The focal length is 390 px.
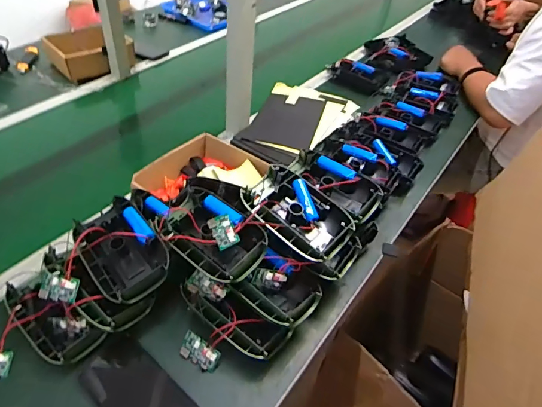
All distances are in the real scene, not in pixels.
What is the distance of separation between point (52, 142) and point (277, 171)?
70.9cm

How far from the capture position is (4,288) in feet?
1.778

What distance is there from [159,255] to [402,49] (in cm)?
104.1

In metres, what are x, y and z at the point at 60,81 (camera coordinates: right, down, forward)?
(-0.586, -0.340, 1.035)

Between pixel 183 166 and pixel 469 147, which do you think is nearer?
pixel 183 166

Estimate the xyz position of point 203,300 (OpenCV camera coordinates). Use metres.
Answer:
(-0.095, 0.133, 0.544)

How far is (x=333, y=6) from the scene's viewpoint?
6.548ft

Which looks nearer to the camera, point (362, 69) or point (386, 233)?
point (386, 233)

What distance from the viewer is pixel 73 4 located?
2.151 metres

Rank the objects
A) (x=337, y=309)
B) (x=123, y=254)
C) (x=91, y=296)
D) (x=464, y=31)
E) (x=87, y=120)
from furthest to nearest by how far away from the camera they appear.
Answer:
(x=464, y=31) > (x=87, y=120) > (x=337, y=309) > (x=123, y=254) > (x=91, y=296)

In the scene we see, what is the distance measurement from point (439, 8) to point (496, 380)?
149.6cm

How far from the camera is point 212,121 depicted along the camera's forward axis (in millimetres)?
1107

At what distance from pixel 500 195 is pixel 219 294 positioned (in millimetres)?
554

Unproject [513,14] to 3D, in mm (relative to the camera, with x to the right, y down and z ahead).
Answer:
(762, -602, 1291)

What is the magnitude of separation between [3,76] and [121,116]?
0.356 m

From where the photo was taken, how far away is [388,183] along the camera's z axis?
743 mm

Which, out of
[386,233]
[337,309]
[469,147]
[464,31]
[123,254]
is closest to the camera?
[123,254]

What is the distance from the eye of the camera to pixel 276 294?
56.2 cm

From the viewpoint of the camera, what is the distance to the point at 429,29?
160.0 cm

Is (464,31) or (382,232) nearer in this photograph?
(382,232)

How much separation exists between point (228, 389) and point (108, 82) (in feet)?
2.924

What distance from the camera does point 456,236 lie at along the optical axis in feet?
3.886

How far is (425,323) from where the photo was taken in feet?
4.104
